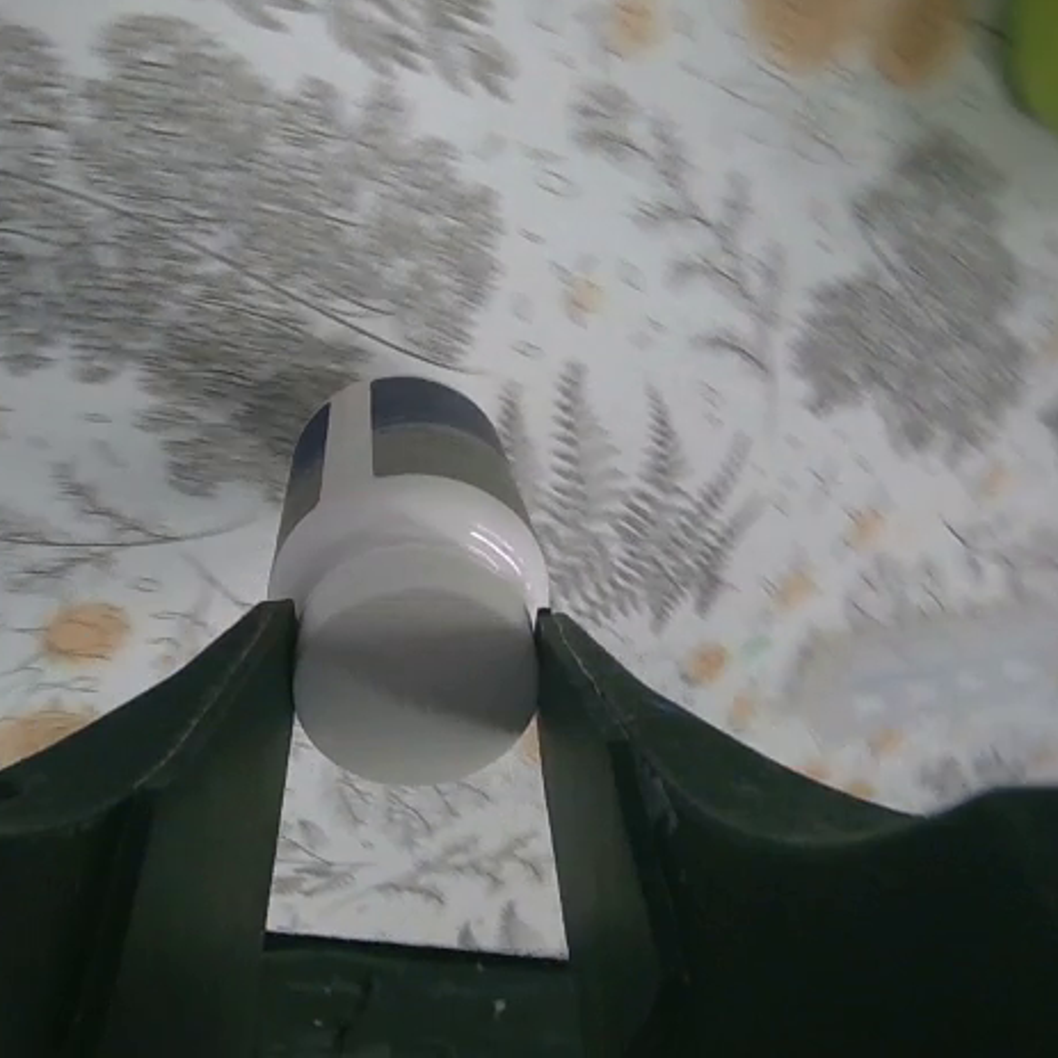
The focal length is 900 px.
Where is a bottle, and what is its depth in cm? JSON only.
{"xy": [407, 560], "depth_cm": 13.5}
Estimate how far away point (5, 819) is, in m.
0.061
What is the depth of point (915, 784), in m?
0.439
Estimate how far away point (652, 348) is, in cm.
25.5
